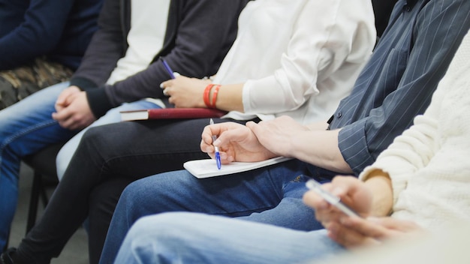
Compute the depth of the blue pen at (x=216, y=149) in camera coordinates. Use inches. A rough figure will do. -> roughly 72 in
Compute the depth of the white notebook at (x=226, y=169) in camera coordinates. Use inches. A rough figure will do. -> roughly 72 in
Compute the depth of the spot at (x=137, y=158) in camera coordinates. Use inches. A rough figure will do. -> roughly 80 in
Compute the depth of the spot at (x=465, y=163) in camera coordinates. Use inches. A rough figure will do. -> roughly 57 in
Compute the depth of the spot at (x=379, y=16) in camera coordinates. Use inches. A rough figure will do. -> roughly 89 in
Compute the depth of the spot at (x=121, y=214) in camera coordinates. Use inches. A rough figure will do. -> roughly 73 in
